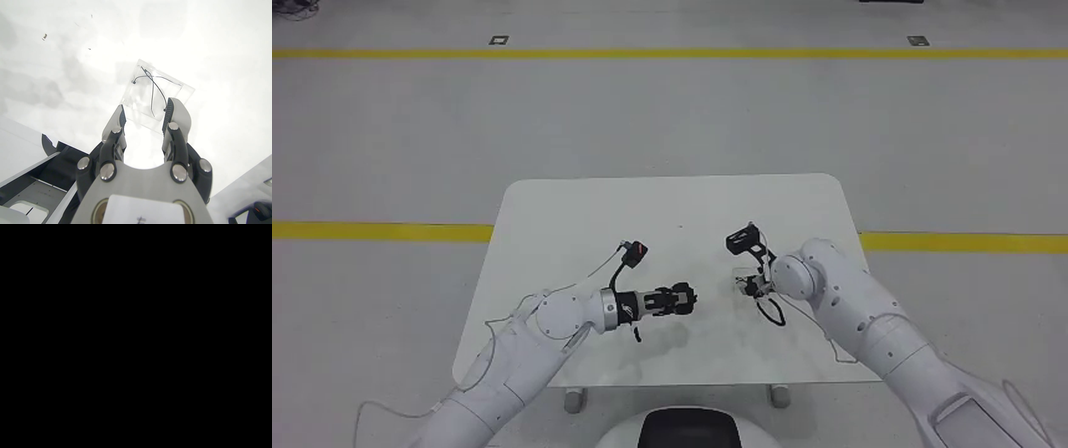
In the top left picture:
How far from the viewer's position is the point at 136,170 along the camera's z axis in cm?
6.1

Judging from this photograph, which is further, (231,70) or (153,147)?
(153,147)

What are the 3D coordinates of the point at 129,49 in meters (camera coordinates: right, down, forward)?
(-0.025, -0.094, 0.162)

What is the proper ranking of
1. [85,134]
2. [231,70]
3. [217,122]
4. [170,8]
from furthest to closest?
[85,134] → [217,122] → [231,70] → [170,8]

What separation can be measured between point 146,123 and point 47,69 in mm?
220

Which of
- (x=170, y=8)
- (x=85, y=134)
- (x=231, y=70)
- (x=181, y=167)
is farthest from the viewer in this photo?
(x=85, y=134)

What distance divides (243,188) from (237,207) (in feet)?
1.207

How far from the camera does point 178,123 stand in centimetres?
9.1

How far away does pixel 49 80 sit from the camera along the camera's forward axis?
0.612ft

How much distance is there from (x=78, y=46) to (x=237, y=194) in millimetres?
2054

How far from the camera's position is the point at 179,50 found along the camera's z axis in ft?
0.518

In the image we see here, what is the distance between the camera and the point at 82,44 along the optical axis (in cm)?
16.3

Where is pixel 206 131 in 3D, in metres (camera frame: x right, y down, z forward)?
(0.135, 0.058, 0.206)

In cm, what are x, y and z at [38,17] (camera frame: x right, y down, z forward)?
(-17.2, -14.3, 15.3)

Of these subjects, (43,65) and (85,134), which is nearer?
(43,65)

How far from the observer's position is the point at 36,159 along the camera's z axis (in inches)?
45.89

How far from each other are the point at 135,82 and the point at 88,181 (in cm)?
15.0

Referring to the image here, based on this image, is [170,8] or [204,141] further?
[204,141]

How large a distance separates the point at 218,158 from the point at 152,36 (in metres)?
0.302

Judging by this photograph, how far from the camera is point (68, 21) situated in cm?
15.3

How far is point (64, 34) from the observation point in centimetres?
15.9

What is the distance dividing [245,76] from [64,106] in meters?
0.356

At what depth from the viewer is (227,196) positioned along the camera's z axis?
120.3 centimetres
